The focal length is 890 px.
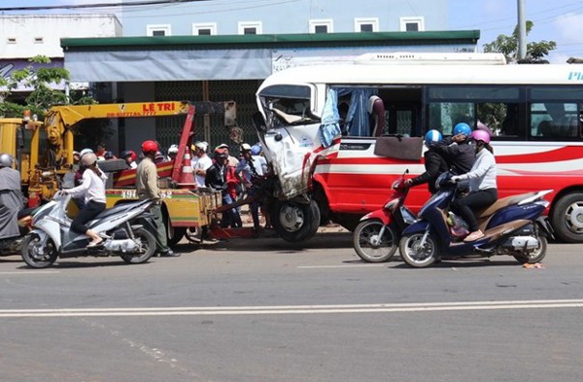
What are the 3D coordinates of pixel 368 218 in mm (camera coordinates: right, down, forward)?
(1059, 372, 12110)

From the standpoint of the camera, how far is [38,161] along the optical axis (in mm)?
15952

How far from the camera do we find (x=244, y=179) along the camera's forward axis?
16890 mm

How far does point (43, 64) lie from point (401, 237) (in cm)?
1843

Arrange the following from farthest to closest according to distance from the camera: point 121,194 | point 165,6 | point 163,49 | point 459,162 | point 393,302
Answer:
point 165,6 → point 163,49 → point 121,194 → point 459,162 → point 393,302

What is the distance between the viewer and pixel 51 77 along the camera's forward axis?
22794mm

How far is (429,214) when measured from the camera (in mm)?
11315

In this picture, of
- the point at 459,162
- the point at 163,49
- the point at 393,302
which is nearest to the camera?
the point at 393,302

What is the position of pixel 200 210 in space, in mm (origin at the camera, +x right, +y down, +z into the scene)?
(-1457, 310, 14291)

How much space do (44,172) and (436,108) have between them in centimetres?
698

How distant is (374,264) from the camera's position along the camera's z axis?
39.7ft

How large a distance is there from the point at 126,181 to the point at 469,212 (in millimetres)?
6591

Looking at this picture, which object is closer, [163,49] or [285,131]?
[285,131]

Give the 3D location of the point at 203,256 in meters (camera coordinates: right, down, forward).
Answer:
(-1.41, 1.04, 14.33)

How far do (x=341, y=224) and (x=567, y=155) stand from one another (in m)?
3.94

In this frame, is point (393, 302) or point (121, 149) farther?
point (121, 149)

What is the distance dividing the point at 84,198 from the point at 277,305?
5.02 meters

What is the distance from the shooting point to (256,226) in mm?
15552

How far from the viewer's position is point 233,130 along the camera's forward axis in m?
16.7

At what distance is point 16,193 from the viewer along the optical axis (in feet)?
45.8

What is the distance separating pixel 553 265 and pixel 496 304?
10.9ft

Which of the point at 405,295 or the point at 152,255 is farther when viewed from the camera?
the point at 152,255

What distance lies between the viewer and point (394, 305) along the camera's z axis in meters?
8.58
